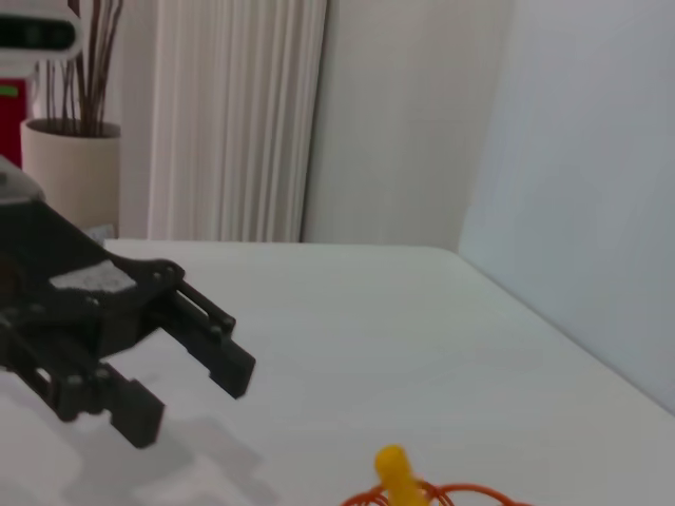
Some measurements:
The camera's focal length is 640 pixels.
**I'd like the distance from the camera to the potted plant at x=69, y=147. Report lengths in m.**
1.981 m

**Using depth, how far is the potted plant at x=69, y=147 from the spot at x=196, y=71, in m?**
0.666 m

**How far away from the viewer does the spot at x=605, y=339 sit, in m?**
0.518 m

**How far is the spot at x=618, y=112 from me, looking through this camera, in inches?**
20.0 in

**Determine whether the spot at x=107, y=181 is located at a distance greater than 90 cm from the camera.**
yes

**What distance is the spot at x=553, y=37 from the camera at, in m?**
0.585 m

